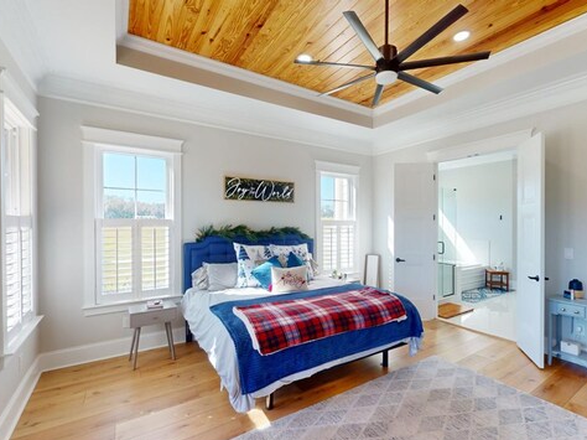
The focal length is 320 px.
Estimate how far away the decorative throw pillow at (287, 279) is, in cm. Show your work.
Edges: (271, 279), (307, 279)
Physical size ≈ 39.6 cm
Size in pixels = 307 − 271 = 36 px
Depth = focal length × physical size / size in pixels = 320 × 39.6 / 36 = 352.0 cm
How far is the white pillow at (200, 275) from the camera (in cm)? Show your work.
Edges: (202, 264), (204, 290)
Physical size ≈ 29.9 cm
Size in pixels = √((204 − 202)² + (290 − 264)²) = 26 px
Depth = focal length × physical size / size in pixels = 320 × 29.9 / 26 = 368.0 cm
